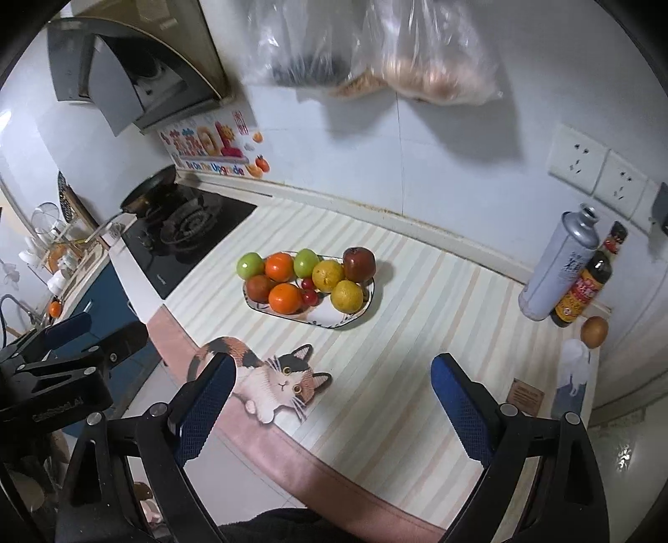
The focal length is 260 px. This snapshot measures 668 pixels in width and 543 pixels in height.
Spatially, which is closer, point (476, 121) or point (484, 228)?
point (476, 121)

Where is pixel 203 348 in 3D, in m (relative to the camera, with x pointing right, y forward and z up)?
(-0.279, 0.499, -0.139)

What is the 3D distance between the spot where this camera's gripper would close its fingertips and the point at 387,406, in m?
0.30

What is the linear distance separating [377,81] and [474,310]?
0.44m

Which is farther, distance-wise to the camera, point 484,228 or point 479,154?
point 484,228

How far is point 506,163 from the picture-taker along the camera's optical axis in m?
0.31

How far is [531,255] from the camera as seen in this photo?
1.305 ft

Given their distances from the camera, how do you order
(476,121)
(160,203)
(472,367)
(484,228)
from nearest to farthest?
(476,121), (472,367), (484,228), (160,203)

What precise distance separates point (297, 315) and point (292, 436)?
227 mm

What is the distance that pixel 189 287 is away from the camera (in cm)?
61.6

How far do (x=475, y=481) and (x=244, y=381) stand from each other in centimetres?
44.0

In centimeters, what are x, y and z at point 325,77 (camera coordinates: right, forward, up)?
(-1.0, 29.3, 30.7)

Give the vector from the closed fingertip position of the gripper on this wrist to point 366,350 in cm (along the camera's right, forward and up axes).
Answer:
(5.9, 31.0, -7.9)

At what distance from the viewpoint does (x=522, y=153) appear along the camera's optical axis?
0.28m

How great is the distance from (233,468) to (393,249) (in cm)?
124.3

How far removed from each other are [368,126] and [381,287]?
321mm

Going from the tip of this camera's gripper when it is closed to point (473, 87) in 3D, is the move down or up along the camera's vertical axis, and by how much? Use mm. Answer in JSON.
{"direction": "up", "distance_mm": 261}

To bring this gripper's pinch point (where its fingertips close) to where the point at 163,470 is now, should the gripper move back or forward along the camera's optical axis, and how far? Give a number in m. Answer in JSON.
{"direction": "back", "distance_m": 0.084}

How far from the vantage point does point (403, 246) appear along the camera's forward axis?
1.848 ft

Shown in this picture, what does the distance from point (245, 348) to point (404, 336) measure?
30.5 centimetres

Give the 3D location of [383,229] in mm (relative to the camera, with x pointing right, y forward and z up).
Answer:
(123, 607, 133)

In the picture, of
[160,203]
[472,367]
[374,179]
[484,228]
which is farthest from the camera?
[160,203]

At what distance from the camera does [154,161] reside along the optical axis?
3.326ft

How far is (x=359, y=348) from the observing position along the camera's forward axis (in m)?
0.44

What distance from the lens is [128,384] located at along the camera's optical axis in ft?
3.93

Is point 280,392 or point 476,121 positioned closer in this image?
point 476,121

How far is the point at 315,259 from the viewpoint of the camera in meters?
0.52
